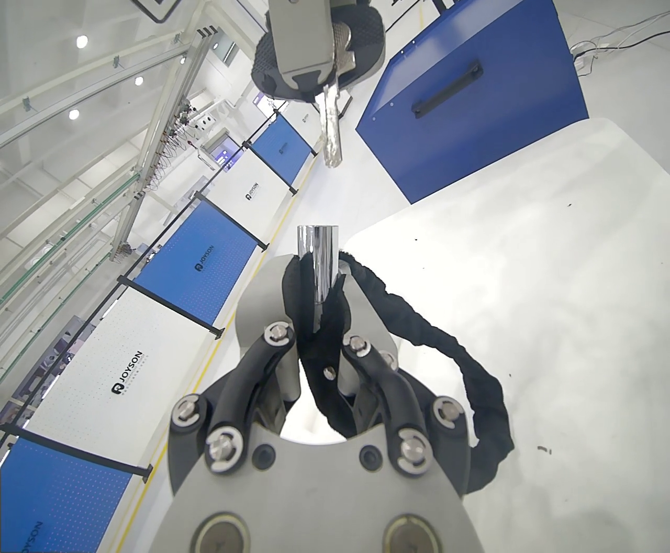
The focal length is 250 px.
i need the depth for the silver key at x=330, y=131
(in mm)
103 mm
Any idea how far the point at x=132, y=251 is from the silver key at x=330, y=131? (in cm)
604.2 cm
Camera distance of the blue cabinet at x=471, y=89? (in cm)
47.0 cm
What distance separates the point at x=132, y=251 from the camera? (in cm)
482.9 cm
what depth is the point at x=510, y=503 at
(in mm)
211 mm
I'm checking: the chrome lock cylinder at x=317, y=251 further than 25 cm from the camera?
nope
